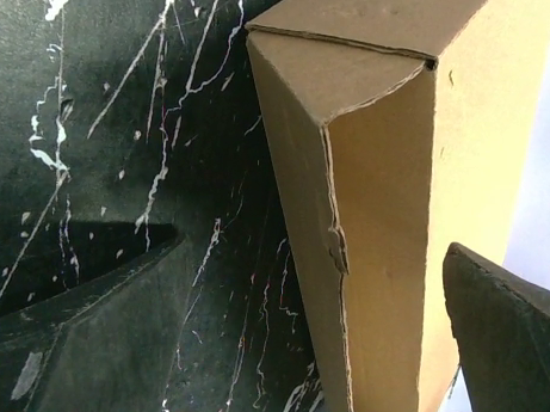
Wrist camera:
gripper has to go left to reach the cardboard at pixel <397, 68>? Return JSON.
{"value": false}
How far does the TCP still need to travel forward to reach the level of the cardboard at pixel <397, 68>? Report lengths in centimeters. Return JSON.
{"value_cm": 1.5}
